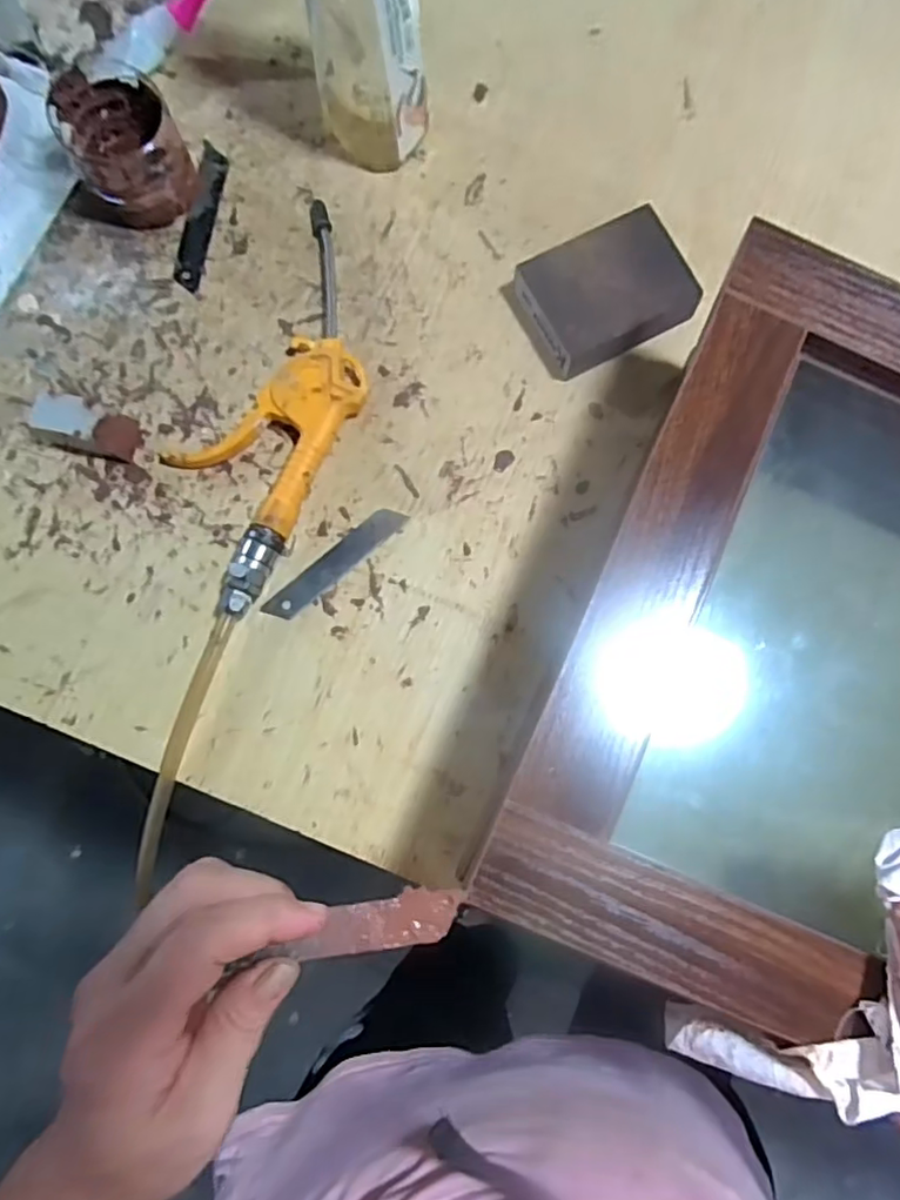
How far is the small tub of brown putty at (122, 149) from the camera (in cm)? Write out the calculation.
Edges: (75, 69), (138, 230)
Physical size ≈ 10.4 cm
Size in the image = √((138 − 75)² + (230 − 69)²) = 173 px
Focal length ≈ 690 px
Distance = focal length × physical size / size in the image = 690 × 10.4 / 173 = 41.5 cm
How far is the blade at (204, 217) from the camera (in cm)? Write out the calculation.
Edges: (217, 150), (183, 289)
Physical size ≈ 9.0 cm
Size in the image = √((217 − 183)² + (289 − 150)²) = 143 px
Distance = focal length × physical size / size in the image = 690 × 9.0 / 143 = 43.4 cm
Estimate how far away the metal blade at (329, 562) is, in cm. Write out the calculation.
Edges: (273, 616), (398, 512)
Physical size ≈ 9.9 cm
Size in the image = √((398 − 273)² + (616 − 512)²) = 163 px
Distance = focal length × physical size / size in the image = 690 × 9.9 / 163 = 41.9 cm
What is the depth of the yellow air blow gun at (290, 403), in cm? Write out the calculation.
Edges: (318, 200), (235, 619)
Physical size ≈ 25.6 cm
Size in the image = √((318 − 235)² + (619 − 200)²) = 427 px
Distance = focal length × physical size / size in the image = 690 × 25.6 / 427 = 41.4 cm
